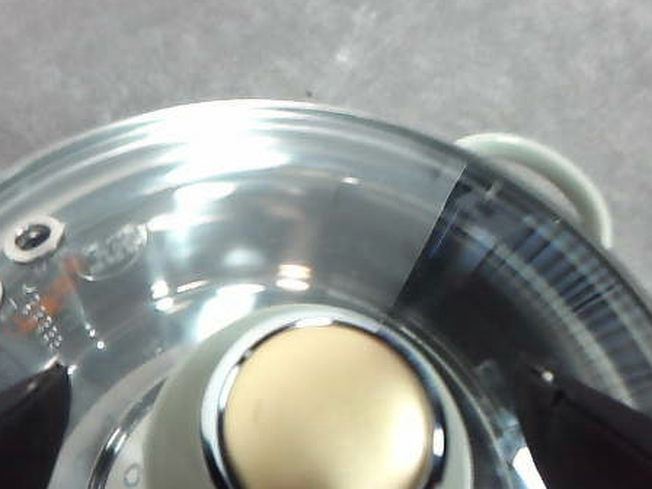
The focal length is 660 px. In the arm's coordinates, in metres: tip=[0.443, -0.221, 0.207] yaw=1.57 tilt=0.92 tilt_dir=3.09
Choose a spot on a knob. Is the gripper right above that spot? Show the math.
Knob: pixel (323, 430)
Going straight down, the gripper lands at: (292, 382)
Gap right in the image ~ 0.005 m
Gap up in the image ~ -0.012 m
Image right, in the arm's axes = (cos(yaw), sin(yaw)) = (cos(1.57), sin(1.57)) = (0.001, 1.000)
Image up, in the arm's axes = (-sin(yaw), cos(yaw)) = (-1.000, 0.001)
Move = gap right * image right + gap up * image up = 0.005 * (0.001, 1.000) + (-0.012) * (-1.000, 0.001) = (0.012, 0.005) m
Target = tip + move = (0.443, -0.221) + (0.012, 0.005) = (0.455, -0.216) m
Distance to move = sqrt(0.012**2 + 0.005**2) = 0.013 m
Lined up (within 0.02 m)? 0.013 < 0.02, so yes
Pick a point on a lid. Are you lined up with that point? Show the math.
Lid: pixel (253, 203)
Going straight down, the gripper lands at: (292, 382)
Gap right in the image ~ -0.010 m
Gap up in the image ~ 0.088 m
Image right, in the arm's axes = (cos(yaw), sin(yaw)) = (cos(1.57), sin(1.57)) = (0.001, 1.000)
Image up, in the arm's axes = (-sin(yaw), cos(yaw)) = (-1.000, 0.001)
Move = gap right * image right + gap up * image up = -0.010 * (0.001, 1.000) + 0.088 * (-1.000, 0.001) = (-0.088, -0.010) m
Target = tip + move = (0.443, -0.221) + (-0.088, -0.010) = (0.355, -0.231) m
Distance to move = sqrt((-0.088)**2 + (-0.010)**2) = 0.089 m
Lined up (within 0.02 m)? 0.089 >= 0.02, so no
